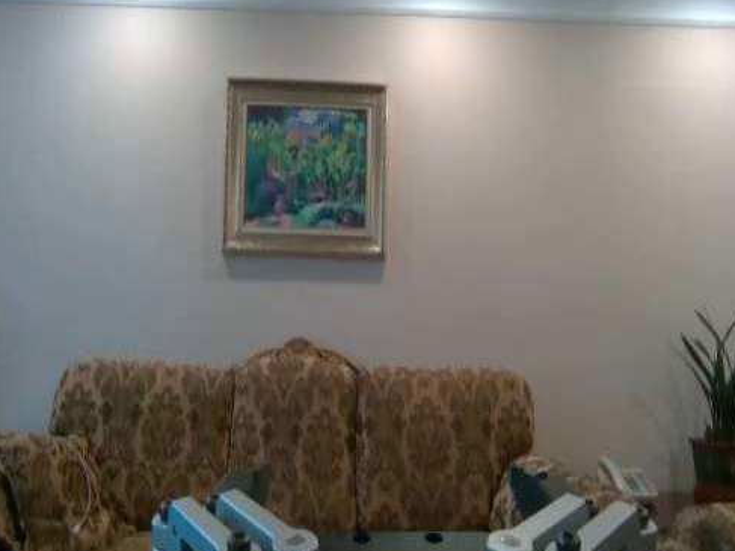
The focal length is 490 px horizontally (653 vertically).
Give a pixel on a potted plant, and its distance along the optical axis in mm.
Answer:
(729, 400), 2127 mm

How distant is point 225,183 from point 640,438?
2192mm

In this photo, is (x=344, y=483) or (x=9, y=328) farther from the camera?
(x=9, y=328)

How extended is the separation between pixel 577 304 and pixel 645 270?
36.8 centimetres

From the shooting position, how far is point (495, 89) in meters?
2.477

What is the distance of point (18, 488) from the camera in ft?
4.855

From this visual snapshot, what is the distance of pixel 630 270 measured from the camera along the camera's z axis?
240.7 centimetres

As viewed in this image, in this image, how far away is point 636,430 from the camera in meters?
2.327

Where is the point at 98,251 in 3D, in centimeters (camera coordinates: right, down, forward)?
(-127.0, -8.5, 229.6)

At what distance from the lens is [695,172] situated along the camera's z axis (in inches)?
97.38

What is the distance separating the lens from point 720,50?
8.372 ft

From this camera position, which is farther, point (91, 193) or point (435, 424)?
point (91, 193)

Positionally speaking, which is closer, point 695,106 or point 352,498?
point 352,498

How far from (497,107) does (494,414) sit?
115.5 centimetres

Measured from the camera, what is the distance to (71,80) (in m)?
2.388

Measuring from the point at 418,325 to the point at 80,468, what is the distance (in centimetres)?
145.9

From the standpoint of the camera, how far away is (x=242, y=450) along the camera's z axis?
6.332ft

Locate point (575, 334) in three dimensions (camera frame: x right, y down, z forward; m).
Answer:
(1.006, 0.215, 2.361)
